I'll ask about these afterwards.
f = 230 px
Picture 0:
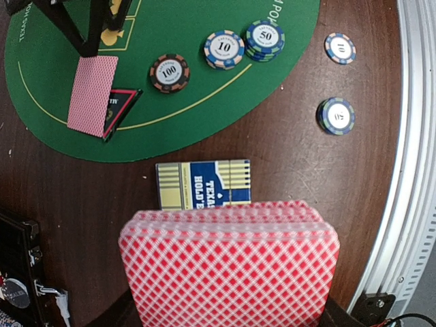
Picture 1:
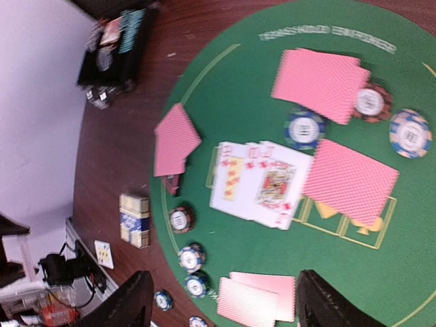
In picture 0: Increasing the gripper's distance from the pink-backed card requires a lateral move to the right.
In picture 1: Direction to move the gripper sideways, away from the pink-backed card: left.
